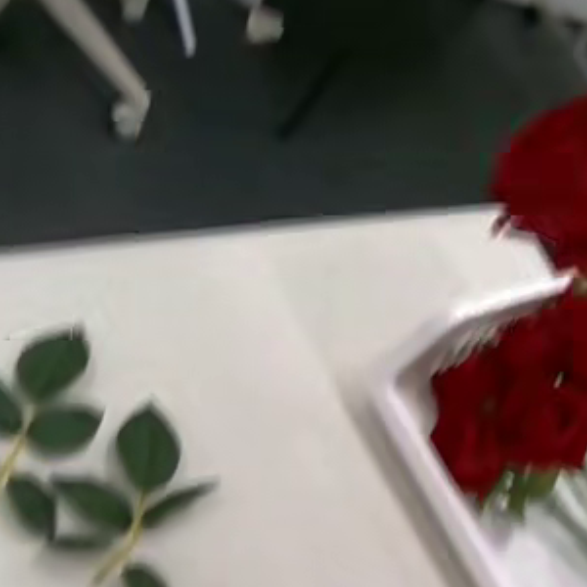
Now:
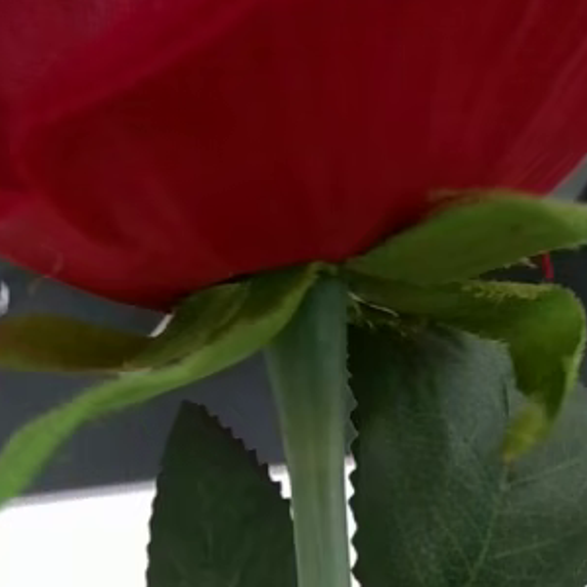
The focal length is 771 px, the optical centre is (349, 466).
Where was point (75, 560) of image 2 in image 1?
out of view
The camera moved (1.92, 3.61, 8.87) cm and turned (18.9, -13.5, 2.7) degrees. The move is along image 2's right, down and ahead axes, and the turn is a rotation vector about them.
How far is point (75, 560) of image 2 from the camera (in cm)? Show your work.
Same point in image 1: out of view, so can't triangulate
Depth ≈ 44.4 cm
